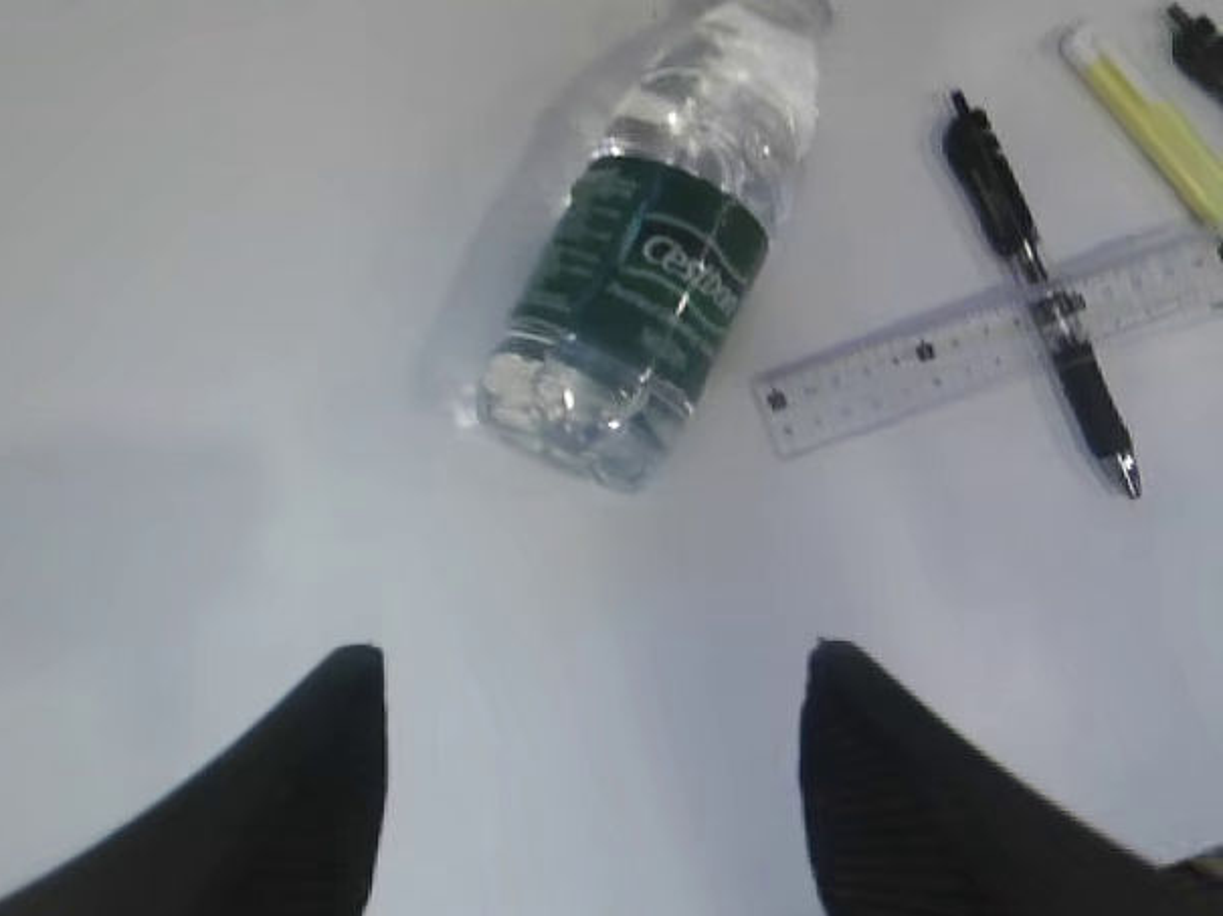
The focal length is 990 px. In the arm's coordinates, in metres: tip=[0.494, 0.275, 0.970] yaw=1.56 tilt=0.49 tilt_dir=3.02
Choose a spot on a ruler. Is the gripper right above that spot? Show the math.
Ruler: pixel (1145, 284)
Spot straight below the gripper: (547, 623)
Error right in the image ≈ 0.196 m
Error up in the image ≈ 0.113 m
Image right, in the arm's axes = (cos(yaw), sin(yaw)) = (cos(1.56), sin(1.56)) = (0.011, 1.000)
Image up, in the arm's axes = (-sin(yaw), cos(yaw)) = (-1.000, 0.011)
Move = error right × image right + error up × image up = 0.196 × (0.011, 1.000) + 0.113 × (-1.000, 0.011) = (-0.111, 0.197) m
Goal = tip + move = (0.494, 0.275) + (-0.111, 0.197) = (0.383, 0.472) m
Distance to move = √((-0.111)² + 0.197²) = 0.226 m
Lined up (within 0.02 m)? 0.226 ≥ 0.02, so no
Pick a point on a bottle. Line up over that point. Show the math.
Bottle: pixel (591, 385)
Spot straight below the gripper: (547, 623)
Error right in the image ≈ 0.009 m
Error up in the image ≈ 0.066 m
Image right, in the arm's axes = (cos(yaw), sin(yaw)) = (cos(1.56), sin(1.56)) = (0.011, 1.000)
Image up, in the arm's axes = (-sin(yaw), cos(yaw)) = (-1.000, 0.011)
Move = error right × image right + error up × image up = 0.009 × (0.011, 1.000) + 0.066 × (-1.000, 0.011) = (-0.066, 0.010) m
Goal = tip + move = (0.494, 0.275) + (-0.066, 0.010) = (0.428, 0.285) m
Distance to move = √((-0.066)² + 0.010²) = 0.067 m
Lined up before moving (within 0.02 m)? 0.067 ≥ 0.02, so no
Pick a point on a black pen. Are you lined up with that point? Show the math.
Black pen: pixel (973, 152)
Spot straight below the gripper: (547, 623)
Error right in the image ≈ 0.138 m
Error up in the image ≈ 0.156 m
Image right, in the arm's axes = (cos(yaw), sin(yaw)) = (cos(1.56), sin(1.56)) = (0.011, 1.000)
Image up, in the arm's axes = (-sin(yaw), cos(yaw)) = (-1.000, 0.011)
Move = error right × image right + error up × image up = 0.138 × (0.011, 1.000) + 0.156 × (-1.000, 0.011) = (-0.154, 0.140) m
Goal = tip + move = (0.494, 0.275) + (-0.154, 0.140) = (0.340, 0.415) m
Distance to move = √((-0.154)² + 0.140²) = 0.208 m
Lined up (within 0.02 m)? 0.208 ≥ 0.02, so no
